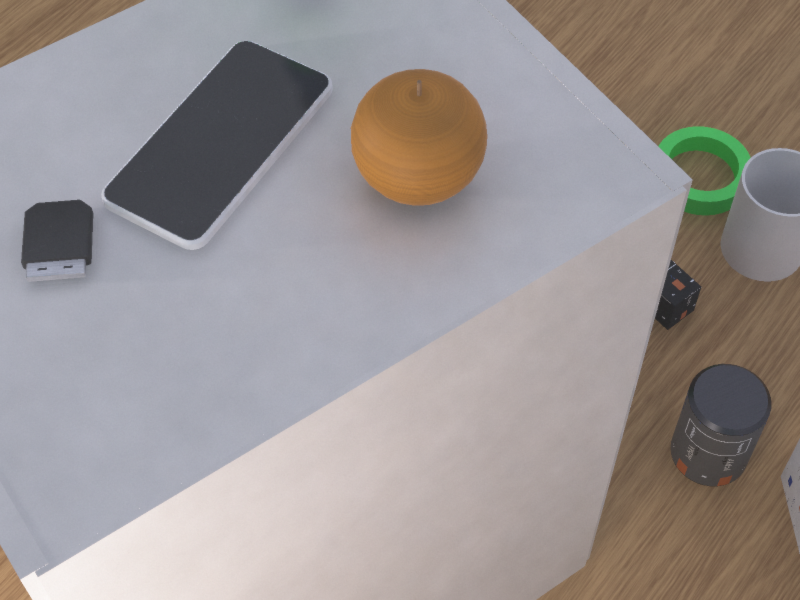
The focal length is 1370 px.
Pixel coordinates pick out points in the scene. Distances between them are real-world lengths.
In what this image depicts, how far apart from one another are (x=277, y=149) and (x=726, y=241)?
0.751m

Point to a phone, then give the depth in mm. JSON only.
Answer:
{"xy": [217, 144], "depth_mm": 804}

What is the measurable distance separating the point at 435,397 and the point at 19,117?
0.993 ft

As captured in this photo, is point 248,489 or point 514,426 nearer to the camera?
point 248,489

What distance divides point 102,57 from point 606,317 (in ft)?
1.162

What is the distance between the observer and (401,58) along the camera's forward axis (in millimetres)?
852

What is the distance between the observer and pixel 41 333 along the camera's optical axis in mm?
741

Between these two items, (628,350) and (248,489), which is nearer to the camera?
(248,489)

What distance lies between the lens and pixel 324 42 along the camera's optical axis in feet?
2.821

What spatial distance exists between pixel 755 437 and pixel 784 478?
0.089 metres

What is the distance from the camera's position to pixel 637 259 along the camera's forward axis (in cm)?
82.3

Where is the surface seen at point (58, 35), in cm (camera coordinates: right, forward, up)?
(-40.7, 163.1, 31.5)

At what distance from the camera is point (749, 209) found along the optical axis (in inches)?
53.47

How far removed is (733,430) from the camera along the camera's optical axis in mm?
1208

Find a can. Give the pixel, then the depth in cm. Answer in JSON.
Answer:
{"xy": [720, 424], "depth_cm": 121.1}

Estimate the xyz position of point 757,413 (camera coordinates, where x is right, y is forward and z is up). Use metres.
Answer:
(0.317, 1.216, -0.101)

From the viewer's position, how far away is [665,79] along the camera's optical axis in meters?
1.586

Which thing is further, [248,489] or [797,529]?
[797,529]

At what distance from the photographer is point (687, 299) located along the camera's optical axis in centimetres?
136.9
